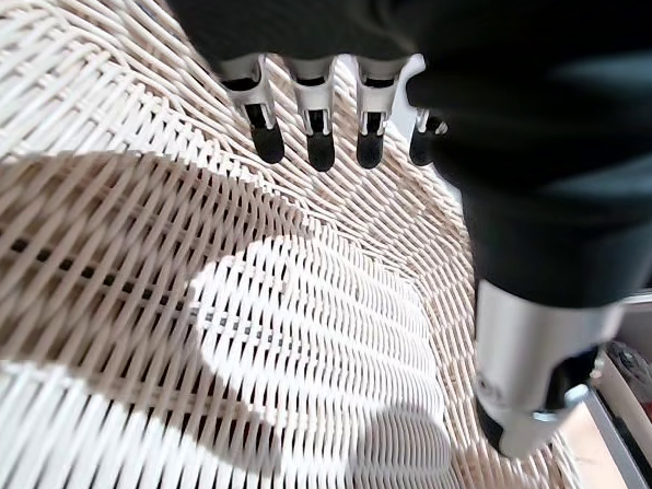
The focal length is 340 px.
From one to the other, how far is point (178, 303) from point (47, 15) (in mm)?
114

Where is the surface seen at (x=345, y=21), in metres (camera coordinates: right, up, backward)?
(0.003, 0.040, -0.063)

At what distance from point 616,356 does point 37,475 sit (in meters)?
0.77

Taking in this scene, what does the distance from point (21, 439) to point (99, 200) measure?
6.9cm

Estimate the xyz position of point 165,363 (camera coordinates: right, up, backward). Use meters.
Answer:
(-0.050, -0.037, -0.105)

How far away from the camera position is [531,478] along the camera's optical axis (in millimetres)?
184

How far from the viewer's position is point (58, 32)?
0.12 meters

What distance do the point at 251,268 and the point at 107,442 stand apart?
0.254ft

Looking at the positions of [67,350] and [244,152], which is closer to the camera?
[67,350]

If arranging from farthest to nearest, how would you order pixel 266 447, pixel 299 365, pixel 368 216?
pixel 368 216
pixel 299 365
pixel 266 447

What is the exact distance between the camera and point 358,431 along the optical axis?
0.498ft

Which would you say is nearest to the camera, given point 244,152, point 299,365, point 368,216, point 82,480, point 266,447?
point 82,480

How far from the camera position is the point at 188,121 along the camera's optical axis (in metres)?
0.16

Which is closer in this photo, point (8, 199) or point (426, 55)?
point (426, 55)

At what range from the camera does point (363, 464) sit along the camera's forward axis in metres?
0.15

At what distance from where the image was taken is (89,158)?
115 mm

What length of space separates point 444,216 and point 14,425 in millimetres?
227

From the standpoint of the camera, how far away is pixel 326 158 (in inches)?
5.61

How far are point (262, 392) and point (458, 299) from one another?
183 mm

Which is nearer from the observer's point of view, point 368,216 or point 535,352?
point 535,352

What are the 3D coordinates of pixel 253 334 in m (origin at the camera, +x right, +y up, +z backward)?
(-0.029, -0.035, -0.132)

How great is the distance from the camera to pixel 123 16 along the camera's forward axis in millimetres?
135

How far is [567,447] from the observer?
0.19 m
